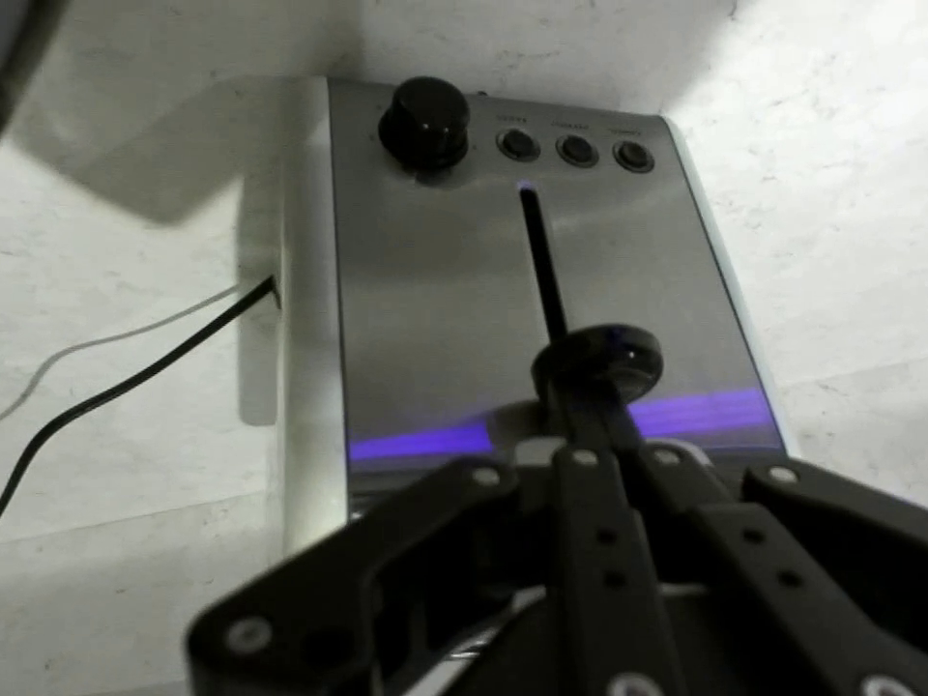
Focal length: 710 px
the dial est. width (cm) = 2.8
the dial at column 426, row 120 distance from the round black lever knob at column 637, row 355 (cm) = 10.4
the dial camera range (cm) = 21.7
